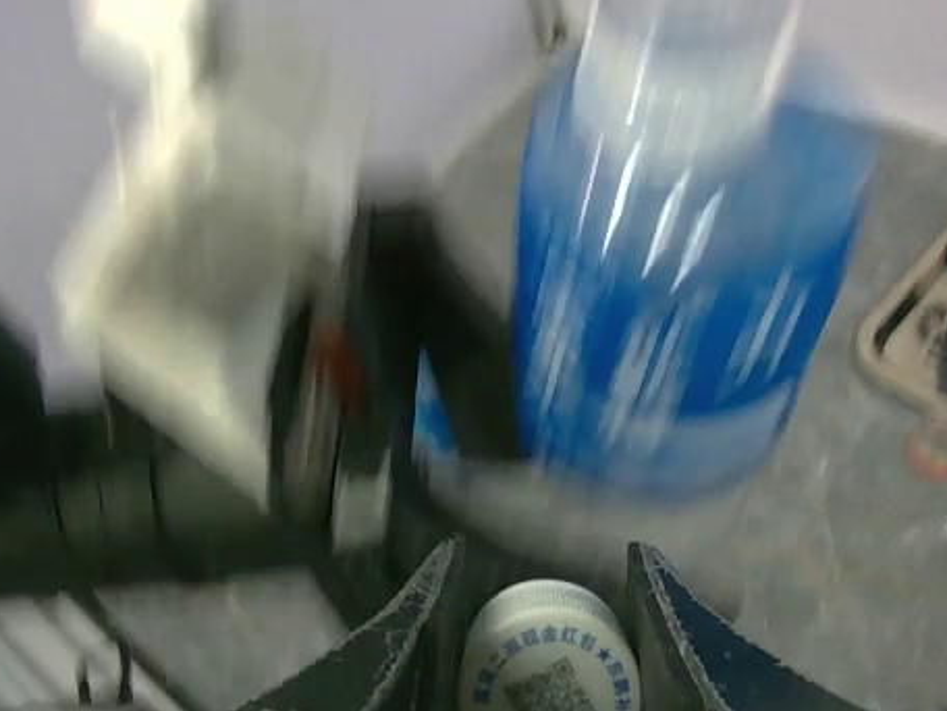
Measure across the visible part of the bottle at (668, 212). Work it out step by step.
True span ≈ 5.5 cm
Endpoints: (522, 178), (846, 255)
Span in pixels = √((846 - 522)² + (255 - 178)²) = 333 px
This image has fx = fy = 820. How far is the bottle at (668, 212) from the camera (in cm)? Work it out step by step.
Distance from the camera = focal length × true span / span in pixels = 820 × 5.5 / 333 = 13.5 cm
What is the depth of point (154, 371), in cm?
13.0
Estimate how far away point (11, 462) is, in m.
0.174
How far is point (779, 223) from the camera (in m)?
0.129
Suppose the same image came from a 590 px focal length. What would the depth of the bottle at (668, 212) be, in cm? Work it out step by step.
Distance from the camera = focal length × true span / span in pixels = 590 × 5.5 / 333 = 9.7 cm
